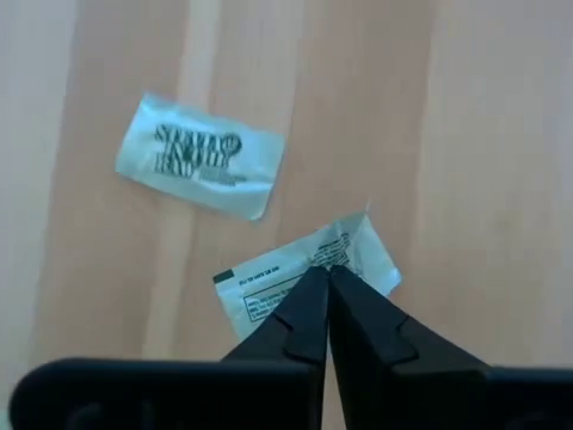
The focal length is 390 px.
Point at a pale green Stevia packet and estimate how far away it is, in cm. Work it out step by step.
Location: (195, 154)
Endpoints: (127, 133), (275, 180)
Span in the image = √((275 − 127)² + (180 − 133)²) = 155 px
Physical span ≈ 6.1 cm
Depth = focal length × physical span / span in the image = 390 × 6.1 / 155 = 15.3 cm
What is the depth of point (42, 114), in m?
0.154
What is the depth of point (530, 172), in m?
0.135
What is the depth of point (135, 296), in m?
0.147
